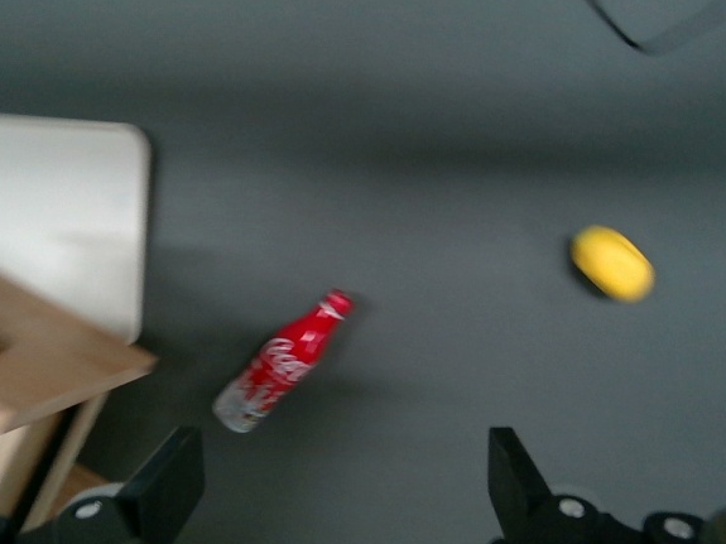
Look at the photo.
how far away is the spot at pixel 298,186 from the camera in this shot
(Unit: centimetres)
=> 54.8 centimetres
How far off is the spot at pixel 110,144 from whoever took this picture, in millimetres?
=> 565 millimetres
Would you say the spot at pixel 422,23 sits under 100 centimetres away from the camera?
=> Yes
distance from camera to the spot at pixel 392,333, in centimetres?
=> 55.1 centimetres
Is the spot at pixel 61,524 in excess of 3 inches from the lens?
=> Yes
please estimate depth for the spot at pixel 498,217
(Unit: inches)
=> 20.8 inches
